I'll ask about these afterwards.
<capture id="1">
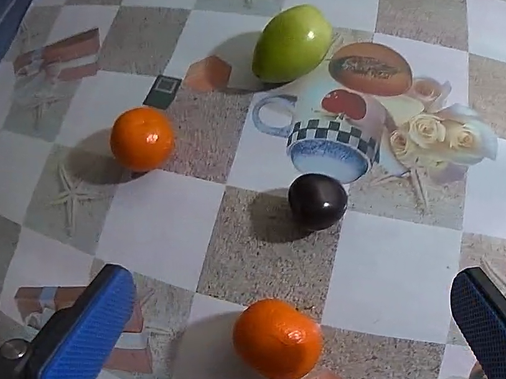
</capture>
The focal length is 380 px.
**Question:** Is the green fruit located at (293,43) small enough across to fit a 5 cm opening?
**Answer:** Yes

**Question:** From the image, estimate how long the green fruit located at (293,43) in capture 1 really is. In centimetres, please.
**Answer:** 5.5 cm

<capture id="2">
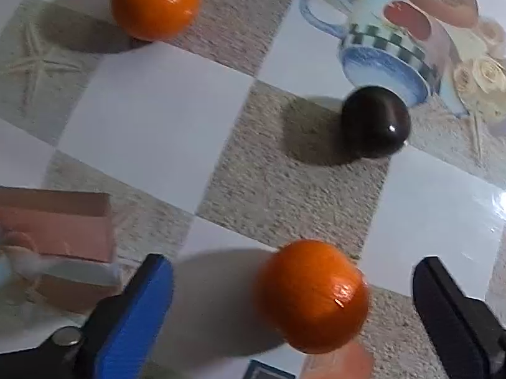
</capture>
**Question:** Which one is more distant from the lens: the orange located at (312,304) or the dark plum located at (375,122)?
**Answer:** The dark plum

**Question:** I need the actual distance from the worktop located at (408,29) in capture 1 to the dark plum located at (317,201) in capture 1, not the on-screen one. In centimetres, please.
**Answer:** 14.5 cm

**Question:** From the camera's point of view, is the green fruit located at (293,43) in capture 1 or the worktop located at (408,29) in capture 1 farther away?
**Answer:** The worktop

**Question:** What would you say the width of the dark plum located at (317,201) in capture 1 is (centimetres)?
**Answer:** 3.0 cm

